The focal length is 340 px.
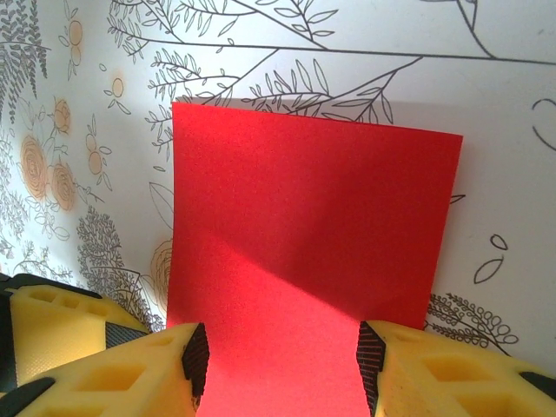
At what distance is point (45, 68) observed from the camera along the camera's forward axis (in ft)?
0.600

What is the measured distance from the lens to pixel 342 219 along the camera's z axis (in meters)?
0.092

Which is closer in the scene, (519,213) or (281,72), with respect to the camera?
(519,213)

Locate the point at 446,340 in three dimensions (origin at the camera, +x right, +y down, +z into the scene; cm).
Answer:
(3.8, 3.0, 7.6)

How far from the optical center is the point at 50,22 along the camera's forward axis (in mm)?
172

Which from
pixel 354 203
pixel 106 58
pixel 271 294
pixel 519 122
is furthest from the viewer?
pixel 106 58

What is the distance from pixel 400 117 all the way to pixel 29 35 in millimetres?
215

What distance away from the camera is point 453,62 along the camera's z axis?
72mm

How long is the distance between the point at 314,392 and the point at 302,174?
0.224 feet

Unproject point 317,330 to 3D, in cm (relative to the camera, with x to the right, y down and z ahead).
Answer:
(1.1, 3.7, 10.2)

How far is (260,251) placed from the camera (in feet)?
0.363

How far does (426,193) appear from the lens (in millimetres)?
78

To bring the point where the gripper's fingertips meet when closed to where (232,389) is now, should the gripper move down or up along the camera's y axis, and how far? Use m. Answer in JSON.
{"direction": "down", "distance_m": 0.034}

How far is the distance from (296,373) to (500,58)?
0.332 feet

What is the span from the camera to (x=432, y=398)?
0.057 m

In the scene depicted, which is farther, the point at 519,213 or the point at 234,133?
the point at 234,133

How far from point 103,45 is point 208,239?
3.93 inches

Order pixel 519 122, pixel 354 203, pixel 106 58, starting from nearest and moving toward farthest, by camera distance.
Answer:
pixel 519 122 → pixel 354 203 → pixel 106 58

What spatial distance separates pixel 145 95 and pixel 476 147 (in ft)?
0.392

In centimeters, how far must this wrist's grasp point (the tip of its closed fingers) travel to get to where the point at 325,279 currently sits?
2.0

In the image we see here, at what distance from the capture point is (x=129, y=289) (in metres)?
0.166

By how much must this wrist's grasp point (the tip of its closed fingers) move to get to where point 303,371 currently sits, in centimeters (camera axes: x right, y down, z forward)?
(0.6, 1.6, 1.4)

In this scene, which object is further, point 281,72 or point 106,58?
point 106,58

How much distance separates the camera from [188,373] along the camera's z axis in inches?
2.96

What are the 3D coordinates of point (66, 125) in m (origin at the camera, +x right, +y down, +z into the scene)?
(-0.114, -0.044, 0.179)

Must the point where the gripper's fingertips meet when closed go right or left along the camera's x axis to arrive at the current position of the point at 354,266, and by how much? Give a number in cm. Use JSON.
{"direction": "right", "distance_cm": 1.9}
